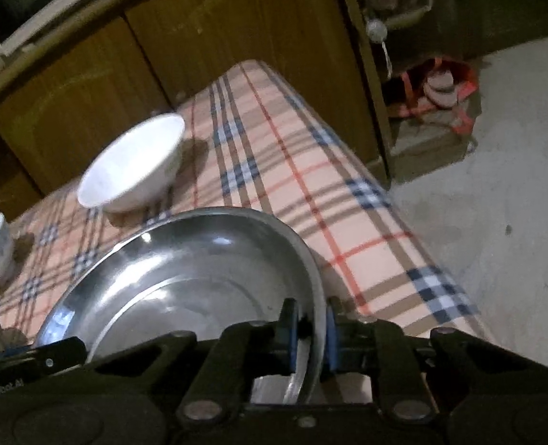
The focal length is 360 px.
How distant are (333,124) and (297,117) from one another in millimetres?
402

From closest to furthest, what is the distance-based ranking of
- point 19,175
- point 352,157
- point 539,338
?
point 352,157 → point 539,338 → point 19,175

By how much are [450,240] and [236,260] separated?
0.664 metres

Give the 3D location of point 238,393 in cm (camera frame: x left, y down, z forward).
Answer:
(0.7, 3.3, 6.3)

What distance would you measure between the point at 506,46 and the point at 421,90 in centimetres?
83.2

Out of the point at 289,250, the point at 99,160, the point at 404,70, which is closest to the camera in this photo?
the point at 289,250

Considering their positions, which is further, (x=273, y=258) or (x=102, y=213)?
(x=102, y=213)

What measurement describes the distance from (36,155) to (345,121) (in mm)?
701

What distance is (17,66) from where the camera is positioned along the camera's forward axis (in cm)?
52.9

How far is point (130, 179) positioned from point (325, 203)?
0.276 metres

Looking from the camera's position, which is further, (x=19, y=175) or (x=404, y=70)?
(x=404, y=70)

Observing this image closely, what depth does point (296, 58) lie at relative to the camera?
2.122 feet

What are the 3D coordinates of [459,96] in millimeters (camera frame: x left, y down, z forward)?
(-515, -359, 864)

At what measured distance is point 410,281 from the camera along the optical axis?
0.625 feet

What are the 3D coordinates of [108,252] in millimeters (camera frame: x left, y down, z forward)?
(120, 22, 238)

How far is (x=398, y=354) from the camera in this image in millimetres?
76

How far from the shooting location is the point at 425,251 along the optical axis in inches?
8.40

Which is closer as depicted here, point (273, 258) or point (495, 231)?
point (273, 258)

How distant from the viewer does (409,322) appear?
17.4 cm

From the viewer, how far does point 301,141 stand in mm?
338

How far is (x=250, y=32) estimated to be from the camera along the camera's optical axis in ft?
1.974

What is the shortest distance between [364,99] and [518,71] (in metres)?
0.899

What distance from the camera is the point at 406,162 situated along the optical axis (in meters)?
0.880
